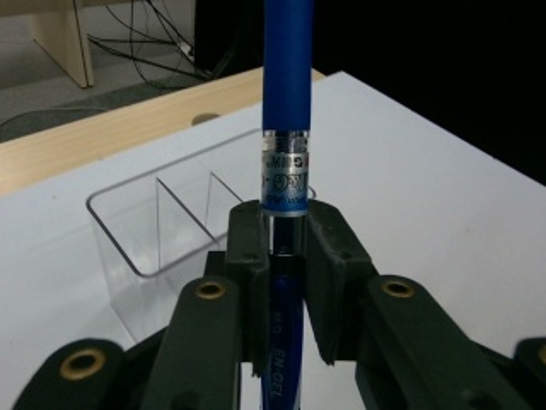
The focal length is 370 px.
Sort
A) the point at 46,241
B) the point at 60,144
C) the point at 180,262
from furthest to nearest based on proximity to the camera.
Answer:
1. the point at 60,144
2. the point at 46,241
3. the point at 180,262

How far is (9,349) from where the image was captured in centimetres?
21.9

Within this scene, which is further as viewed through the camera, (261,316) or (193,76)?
(193,76)

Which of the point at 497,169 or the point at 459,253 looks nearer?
the point at 459,253

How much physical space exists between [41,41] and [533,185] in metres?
2.06

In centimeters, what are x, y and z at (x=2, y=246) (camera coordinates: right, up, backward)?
(-20.4, -3.1, -26.5)

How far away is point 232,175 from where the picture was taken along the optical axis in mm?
261

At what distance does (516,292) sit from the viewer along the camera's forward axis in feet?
1.11

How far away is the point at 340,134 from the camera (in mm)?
460

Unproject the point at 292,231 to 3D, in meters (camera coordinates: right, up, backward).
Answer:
(0.005, -0.007, -0.092)

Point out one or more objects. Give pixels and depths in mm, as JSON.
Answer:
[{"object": "blue pen", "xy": [285, 128], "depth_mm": 88}]

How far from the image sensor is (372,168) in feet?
1.39

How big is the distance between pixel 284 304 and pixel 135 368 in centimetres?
4.1

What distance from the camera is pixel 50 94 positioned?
5.001 ft

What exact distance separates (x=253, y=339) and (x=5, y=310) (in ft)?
0.79

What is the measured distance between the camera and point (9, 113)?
1395mm

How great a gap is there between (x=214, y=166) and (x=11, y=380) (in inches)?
6.96

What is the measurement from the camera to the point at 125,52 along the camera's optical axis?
188.9 cm
